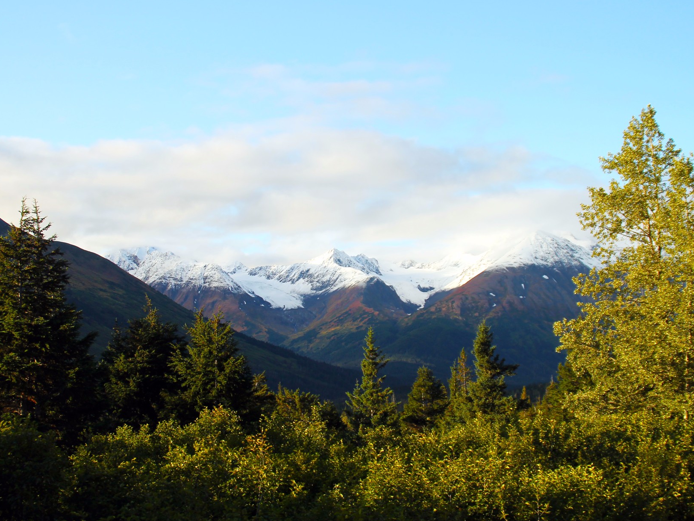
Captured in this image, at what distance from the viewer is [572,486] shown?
15.9 metres

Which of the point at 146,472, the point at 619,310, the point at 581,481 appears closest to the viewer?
the point at 581,481

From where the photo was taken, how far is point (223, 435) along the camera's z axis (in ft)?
99.9

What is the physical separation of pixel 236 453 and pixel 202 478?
12.1 feet

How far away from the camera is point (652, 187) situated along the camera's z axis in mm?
30648

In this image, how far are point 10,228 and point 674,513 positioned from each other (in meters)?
47.0

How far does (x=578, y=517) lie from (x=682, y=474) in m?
5.45

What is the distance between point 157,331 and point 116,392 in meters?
7.96

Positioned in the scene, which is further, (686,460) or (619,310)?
(619,310)

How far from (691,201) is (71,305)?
4566cm

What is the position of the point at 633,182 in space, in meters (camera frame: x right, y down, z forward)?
(17.61, -4.74, 30.83)

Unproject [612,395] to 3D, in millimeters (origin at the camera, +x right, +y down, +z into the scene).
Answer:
(15931, 8114, 29964)

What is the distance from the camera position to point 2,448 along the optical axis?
13.9 meters

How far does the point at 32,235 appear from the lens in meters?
41.0

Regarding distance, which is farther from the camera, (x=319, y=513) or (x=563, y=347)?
(x=563, y=347)

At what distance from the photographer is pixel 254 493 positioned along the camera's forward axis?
17655 mm

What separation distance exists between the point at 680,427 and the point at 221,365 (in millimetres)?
38848

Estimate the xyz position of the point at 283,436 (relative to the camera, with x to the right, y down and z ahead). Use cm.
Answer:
(-396, 1104, 3147)

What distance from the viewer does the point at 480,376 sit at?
253 ft

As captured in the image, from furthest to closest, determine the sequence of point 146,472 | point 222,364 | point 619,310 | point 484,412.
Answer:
point 484,412 → point 222,364 → point 619,310 → point 146,472

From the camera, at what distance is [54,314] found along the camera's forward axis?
132ft

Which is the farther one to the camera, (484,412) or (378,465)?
(484,412)

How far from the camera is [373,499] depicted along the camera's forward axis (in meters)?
15.8
